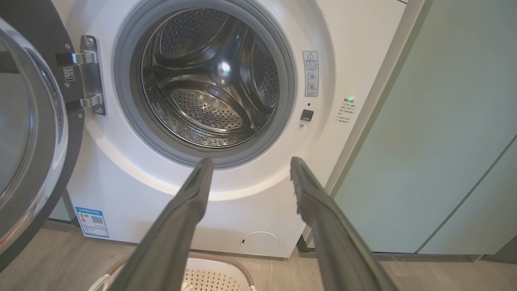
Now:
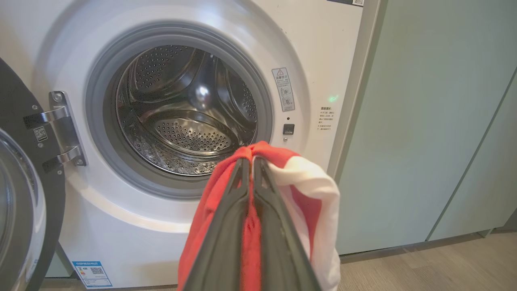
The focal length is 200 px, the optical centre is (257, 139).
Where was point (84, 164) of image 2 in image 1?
[103, 113]
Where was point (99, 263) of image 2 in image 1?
[101, 213]
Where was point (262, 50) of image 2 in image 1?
[297, 29]
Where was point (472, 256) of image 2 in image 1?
[457, 277]
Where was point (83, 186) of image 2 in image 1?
[98, 134]
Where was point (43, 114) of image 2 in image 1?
[74, 55]
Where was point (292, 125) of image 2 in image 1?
[311, 112]
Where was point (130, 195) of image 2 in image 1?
[142, 152]
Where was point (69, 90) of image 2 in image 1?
[101, 37]
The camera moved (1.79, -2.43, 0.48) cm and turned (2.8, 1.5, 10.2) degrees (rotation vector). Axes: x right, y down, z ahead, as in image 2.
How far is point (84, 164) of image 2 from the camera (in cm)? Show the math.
Same point in image 1: (103, 113)
Lens distortion: too large to triangulate
Estimated depth ~ 37.2 cm
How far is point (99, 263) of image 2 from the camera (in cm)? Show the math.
Same point in image 1: (101, 213)
Lens distortion: too large to triangulate
Estimated depth ~ 47.0 cm
